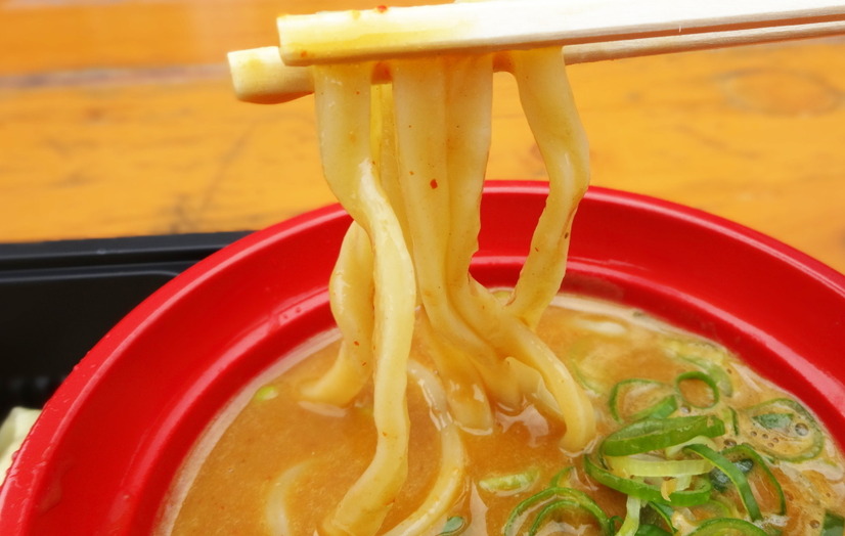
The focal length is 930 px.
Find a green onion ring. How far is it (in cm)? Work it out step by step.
Pixel: (660, 434)
Opposite edges: (602, 445), (723, 422)
Apparent span = sqrt((723 - 602)**2 + (445 - 422)**2) = 123 px
Physical span ~ 2.2 cm
Distance = focal length * physical span / apparent span = 930 * 2.2 / 123 = 16.6 cm
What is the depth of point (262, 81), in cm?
13.5
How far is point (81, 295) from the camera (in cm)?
20.1
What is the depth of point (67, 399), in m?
0.156
